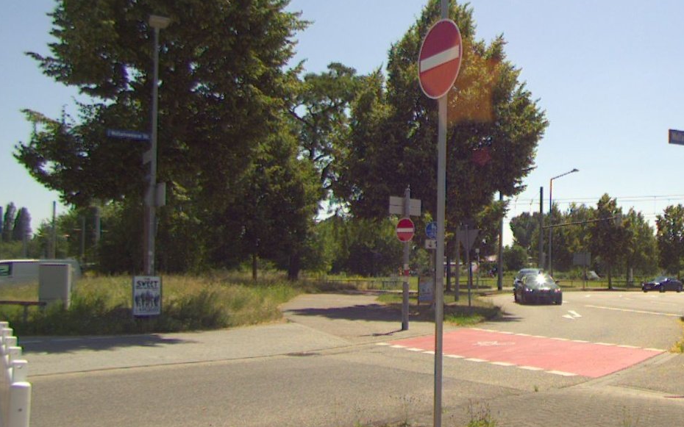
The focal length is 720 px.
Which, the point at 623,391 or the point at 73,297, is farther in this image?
the point at 73,297

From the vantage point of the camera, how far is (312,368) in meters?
10.3

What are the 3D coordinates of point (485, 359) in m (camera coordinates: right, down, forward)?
(2.26, 2.23, 11.19)

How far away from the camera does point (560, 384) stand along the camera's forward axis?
8104 mm

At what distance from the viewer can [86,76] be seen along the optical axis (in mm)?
18686

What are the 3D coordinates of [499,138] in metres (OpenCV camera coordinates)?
(5.85, -2.69, 26.54)

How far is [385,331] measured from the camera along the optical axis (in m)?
16.6

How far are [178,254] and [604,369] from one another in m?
33.8

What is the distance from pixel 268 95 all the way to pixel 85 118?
15.2ft

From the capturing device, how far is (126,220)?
139 ft

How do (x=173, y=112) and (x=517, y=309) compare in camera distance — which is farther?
(x=517, y=309)

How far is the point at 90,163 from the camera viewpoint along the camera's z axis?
2036 cm

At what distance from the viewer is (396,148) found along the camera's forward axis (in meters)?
26.4

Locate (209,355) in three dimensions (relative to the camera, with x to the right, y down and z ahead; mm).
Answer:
(-2145, 2273, 12418)

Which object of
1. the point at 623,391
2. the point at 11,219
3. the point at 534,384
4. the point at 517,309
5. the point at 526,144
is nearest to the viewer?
the point at 623,391

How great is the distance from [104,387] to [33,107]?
14.1 meters

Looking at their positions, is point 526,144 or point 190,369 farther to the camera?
point 526,144

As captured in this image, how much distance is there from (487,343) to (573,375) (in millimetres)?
4382

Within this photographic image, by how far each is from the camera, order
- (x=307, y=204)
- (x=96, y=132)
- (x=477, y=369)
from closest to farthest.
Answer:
(x=477, y=369) → (x=96, y=132) → (x=307, y=204)

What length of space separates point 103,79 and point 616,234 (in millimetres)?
58522

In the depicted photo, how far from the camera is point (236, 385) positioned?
29.4ft

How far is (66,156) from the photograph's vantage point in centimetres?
1990

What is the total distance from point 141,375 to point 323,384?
2.63 metres
